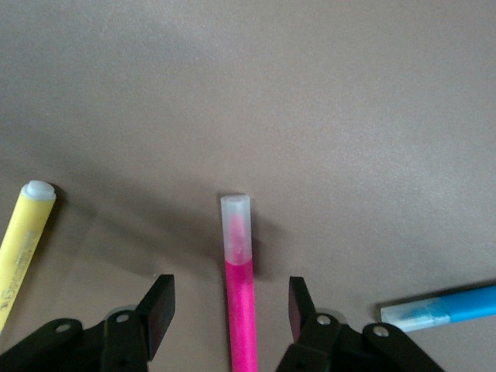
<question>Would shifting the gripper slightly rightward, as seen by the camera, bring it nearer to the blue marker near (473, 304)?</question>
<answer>Yes</answer>
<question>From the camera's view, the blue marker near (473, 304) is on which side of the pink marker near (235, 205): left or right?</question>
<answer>Right</answer>
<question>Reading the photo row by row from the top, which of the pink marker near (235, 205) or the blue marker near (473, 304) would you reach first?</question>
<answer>The pink marker</answer>
